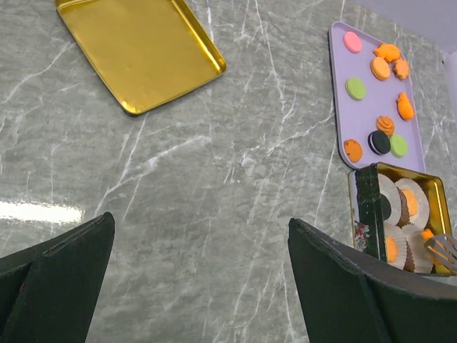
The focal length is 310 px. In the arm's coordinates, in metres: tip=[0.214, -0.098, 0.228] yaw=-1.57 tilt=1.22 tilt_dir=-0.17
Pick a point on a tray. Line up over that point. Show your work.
Tray: pixel (148, 48)
Spot straight below the gripper: (121, 255)
Offset right in the image ≈ 0.004 m
Offset up in the image ≈ 0.277 m
Image right, in the arm's axes = (cos(yaw), sin(yaw)) = (cos(-1.57), sin(-1.57)) = (0.001, -1.000)
Image up, in the arm's axes = (-sin(yaw), cos(yaw)) = (1.000, 0.001)
Move = offset right × image right + offset up × image up = 0.004 × (0.001, -1.000) + 0.277 × (1.000, 0.001) = (0.277, -0.004) m
Target = tip + move = (0.214, -0.098) + (0.277, -0.004) = (0.491, -0.102) m
Length of the move = √(0.277² + (-0.004)²) = 0.277 m
Lined up before the move (within 0.02 m)? 0.277 ≥ 0.02, so no
